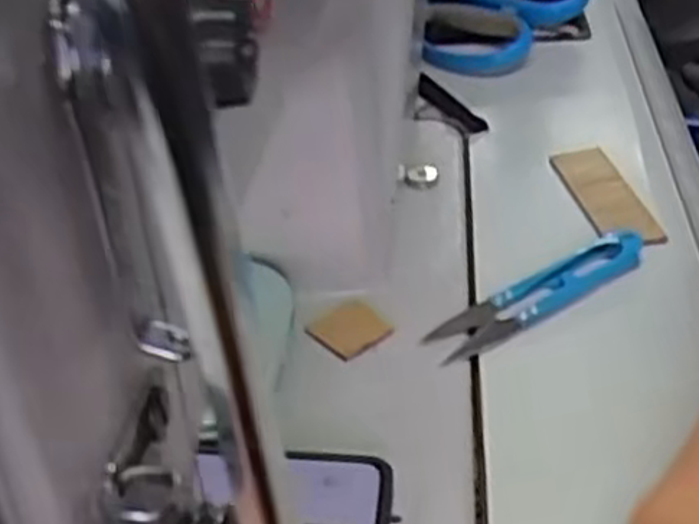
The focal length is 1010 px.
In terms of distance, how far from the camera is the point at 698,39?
1.616 m

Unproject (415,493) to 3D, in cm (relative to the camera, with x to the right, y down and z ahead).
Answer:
(2.1, 7.3, 31.8)

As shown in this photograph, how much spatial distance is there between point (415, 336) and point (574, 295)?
0.212 feet

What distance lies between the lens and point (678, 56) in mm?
1590

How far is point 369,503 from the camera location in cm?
31.3

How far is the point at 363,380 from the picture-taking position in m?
0.367

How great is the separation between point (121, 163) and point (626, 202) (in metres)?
0.338

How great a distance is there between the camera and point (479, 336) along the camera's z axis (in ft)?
1.250

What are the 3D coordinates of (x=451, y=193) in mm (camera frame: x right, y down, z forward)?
(48, -32, 479)

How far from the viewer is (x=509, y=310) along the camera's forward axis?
1.272 feet

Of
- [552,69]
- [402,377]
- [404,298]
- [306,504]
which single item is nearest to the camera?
[306,504]

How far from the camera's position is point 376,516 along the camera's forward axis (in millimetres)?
312

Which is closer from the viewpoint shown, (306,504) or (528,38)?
(306,504)

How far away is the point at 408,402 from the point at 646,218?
13.6cm

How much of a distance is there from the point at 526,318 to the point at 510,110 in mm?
180

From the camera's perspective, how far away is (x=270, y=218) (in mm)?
386

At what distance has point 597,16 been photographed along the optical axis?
0.610 meters

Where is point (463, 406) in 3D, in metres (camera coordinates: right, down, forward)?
(0.040, 0.050, 0.352)

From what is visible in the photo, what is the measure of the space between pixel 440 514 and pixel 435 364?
0.074 m

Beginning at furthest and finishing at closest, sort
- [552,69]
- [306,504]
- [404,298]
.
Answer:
[552,69]
[404,298]
[306,504]

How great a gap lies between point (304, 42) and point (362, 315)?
0.121 meters

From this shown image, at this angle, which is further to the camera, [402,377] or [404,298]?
[404,298]
